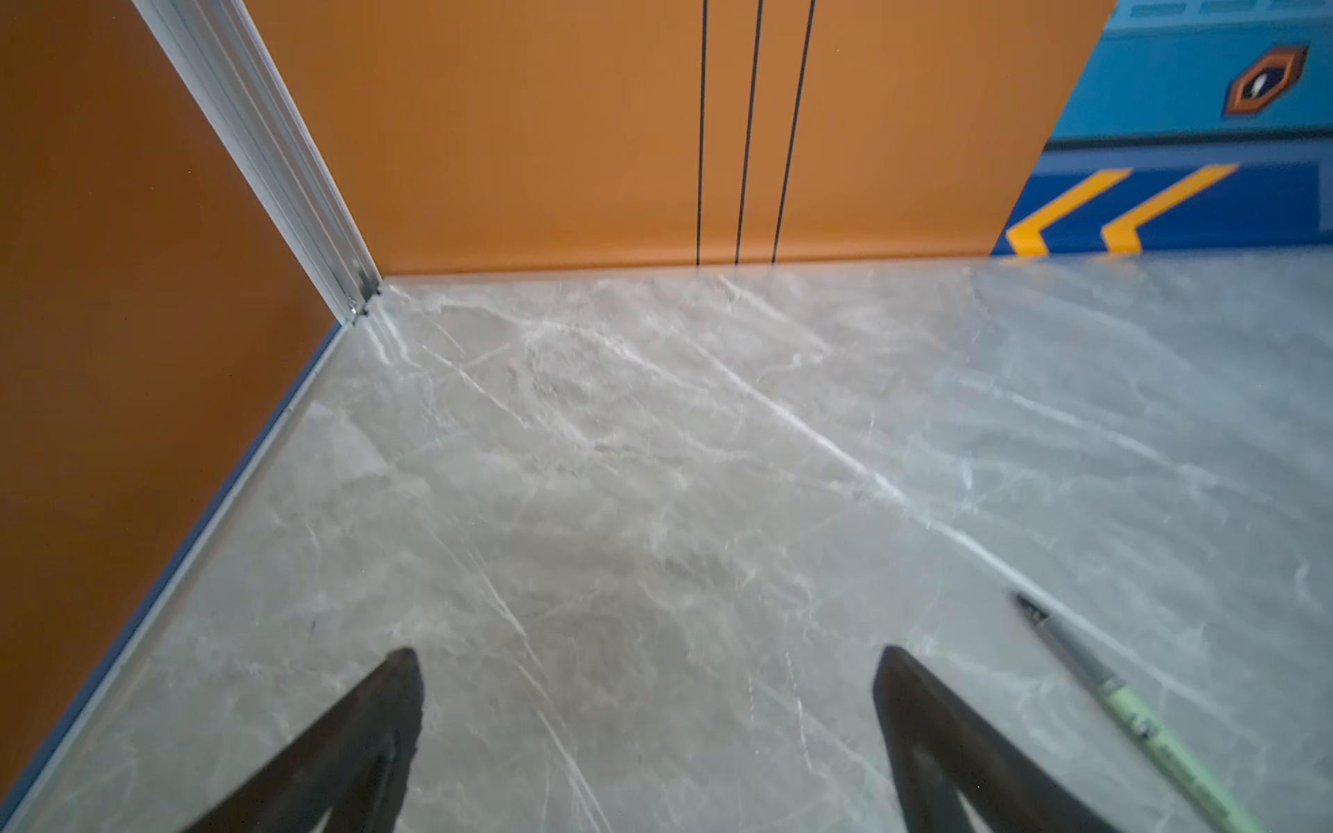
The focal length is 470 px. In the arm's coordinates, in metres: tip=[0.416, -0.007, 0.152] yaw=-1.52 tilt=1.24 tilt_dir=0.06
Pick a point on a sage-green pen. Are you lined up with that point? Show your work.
Sage-green pen: at (1196, 782)
Spot straight below the gripper: (662, 783)
Offset right in the picture ≈ 0.199 m
Offset up in the picture ≈ -0.002 m
Picture right, in the arm's axes = (cos(yaw), sin(yaw)) = (cos(-1.52), sin(-1.52)) = (0.051, -0.999)
Picture up, in the arm's axes = (-sin(yaw), cos(yaw)) = (0.999, 0.051)
Move = offset right × picture right + offset up × picture up = 0.199 × (0.051, -0.999) + (-0.002) × (0.999, 0.051) = (0.008, -0.199) m
New position = tip + move = (0.416, -0.007) + (0.008, -0.199) = (0.424, -0.206) m
Distance to move = √(0.008² + (-0.199)²) = 0.199 m
Lined up (within 0.02 m)? 0.199 ≥ 0.02, so no
